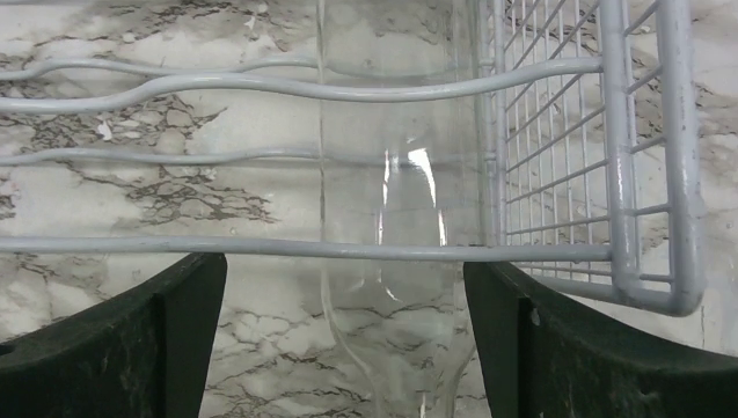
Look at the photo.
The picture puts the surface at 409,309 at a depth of 9 inches.
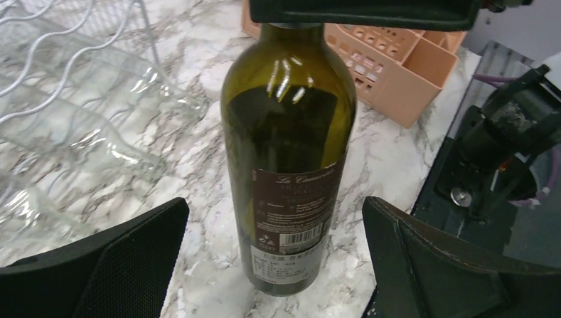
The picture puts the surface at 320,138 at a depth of 6 inches.
